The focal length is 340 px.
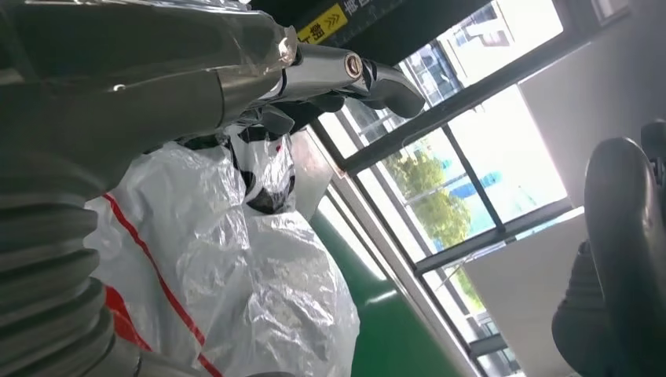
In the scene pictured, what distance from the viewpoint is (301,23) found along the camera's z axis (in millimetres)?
372
